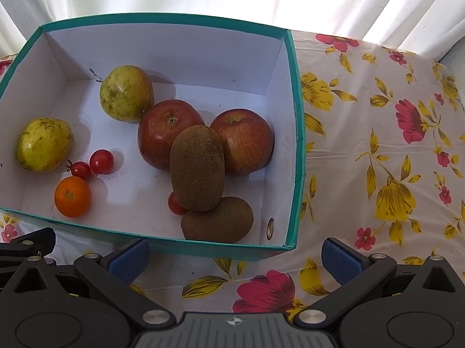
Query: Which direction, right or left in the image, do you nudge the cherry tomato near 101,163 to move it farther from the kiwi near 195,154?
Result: left
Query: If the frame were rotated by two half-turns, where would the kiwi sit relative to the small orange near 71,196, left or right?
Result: right
